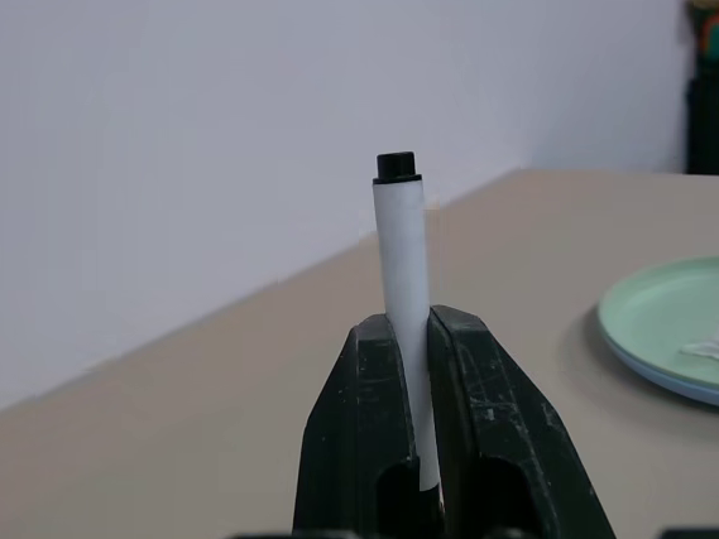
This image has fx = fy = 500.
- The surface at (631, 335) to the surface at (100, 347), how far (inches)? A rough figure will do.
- Approximately 22 in
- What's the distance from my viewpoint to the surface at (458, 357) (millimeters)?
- Approximately 75 mm
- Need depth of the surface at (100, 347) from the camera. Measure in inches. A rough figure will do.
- Approximately 23 in
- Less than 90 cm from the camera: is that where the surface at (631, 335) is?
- Yep
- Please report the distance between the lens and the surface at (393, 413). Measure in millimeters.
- Approximately 65 mm
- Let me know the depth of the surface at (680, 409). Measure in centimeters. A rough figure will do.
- Approximately 33 cm
